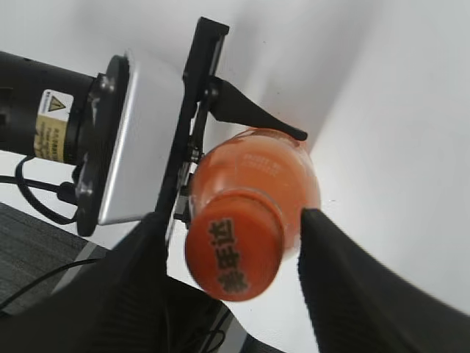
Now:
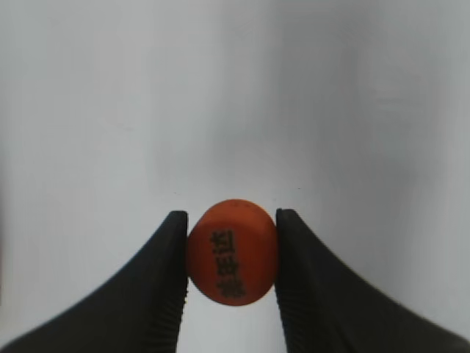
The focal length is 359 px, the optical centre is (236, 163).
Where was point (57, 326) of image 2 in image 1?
on the gripper
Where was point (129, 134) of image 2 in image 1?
[437, 100]
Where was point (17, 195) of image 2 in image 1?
[350, 113]
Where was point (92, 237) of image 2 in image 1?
[385, 152]
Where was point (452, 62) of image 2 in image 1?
out of view
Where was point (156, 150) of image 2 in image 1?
[450, 115]
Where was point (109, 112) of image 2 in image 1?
[431, 82]
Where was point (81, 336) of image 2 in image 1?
on the gripper
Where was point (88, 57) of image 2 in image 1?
[433, 46]
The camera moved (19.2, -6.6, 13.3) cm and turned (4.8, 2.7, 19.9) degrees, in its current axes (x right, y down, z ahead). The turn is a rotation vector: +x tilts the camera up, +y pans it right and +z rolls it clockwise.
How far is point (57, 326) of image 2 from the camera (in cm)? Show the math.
Match in image 1: it moves with the camera, so can't triangulate
Depth ≈ 6.3 cm
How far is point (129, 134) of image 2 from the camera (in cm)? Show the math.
Match in image 1: (437, 100)
Lens distortion: small
With the camera's turn undone = (437, 100) rotated by (-4.8, -2.7, -19.9) degrees = (386, 72)
Disparity in x = 386 − 129 = 257 px
Pixels from centre = 386 − 236 = 150 px
Depth = (focal length × move right − pixels from centre × move ahead) ÷ disparity = (359 × 19.2 − 150 × 13.3) ÷ 257 = (6892.8 − 1995) ÷ 257 = 4897.8 ÷ 257 = 19.1 cm
